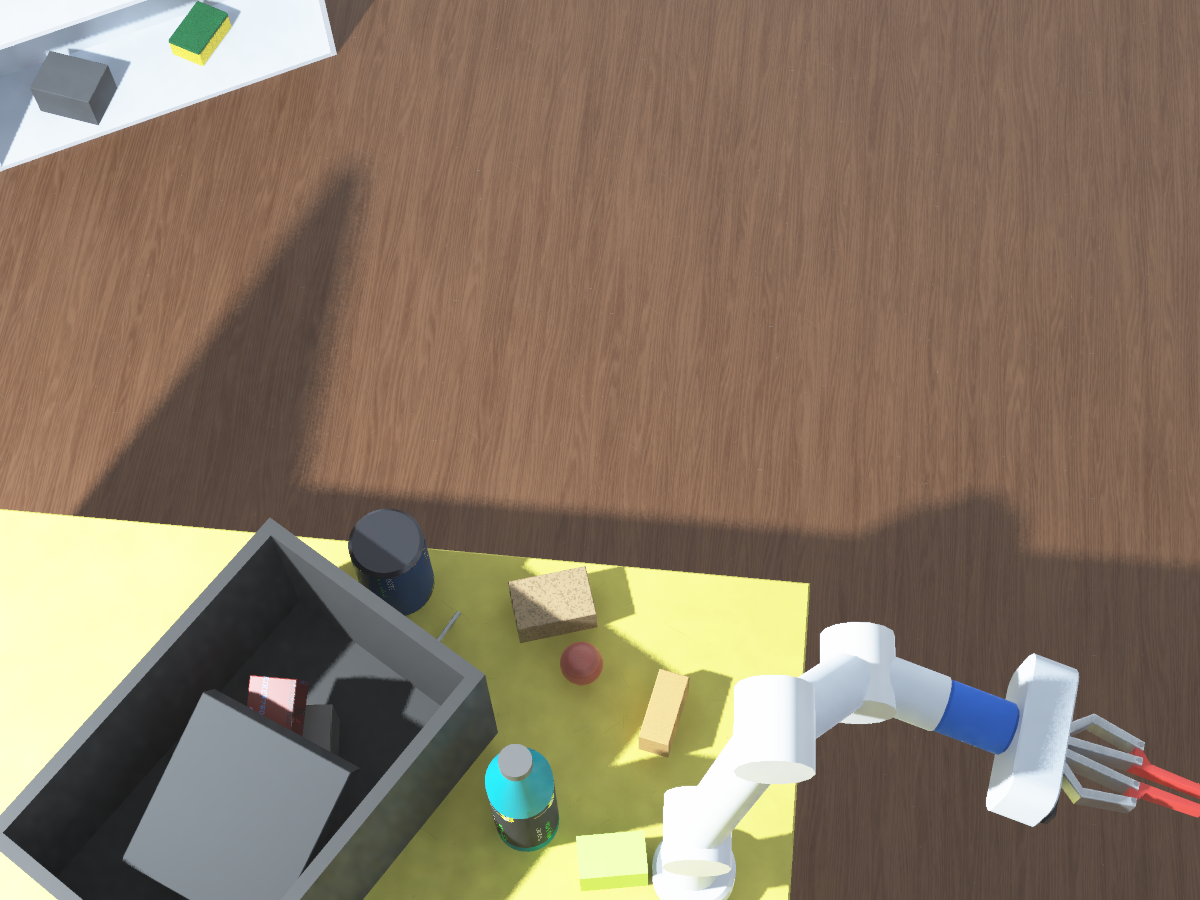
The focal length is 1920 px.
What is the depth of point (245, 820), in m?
1.74
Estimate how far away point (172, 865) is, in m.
1.75
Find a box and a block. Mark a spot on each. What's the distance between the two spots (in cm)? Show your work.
Box: at (553, 604), depth ~ 190.5 cm
Block: at (612, 860), depth ~ 178.1 cm
Gap in the image plane ~ 23.4 cm
Depth gap = 190.5 - 178.1 = 12.4 cm
Distance = sqrt(gap in the image plane**2 + depth gap**2) = sqrt(23.4**2 + 12.4**2) = 26.5 cm
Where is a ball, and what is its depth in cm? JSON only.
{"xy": [581, 663], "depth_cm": 187.4}
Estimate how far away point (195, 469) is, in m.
2.78
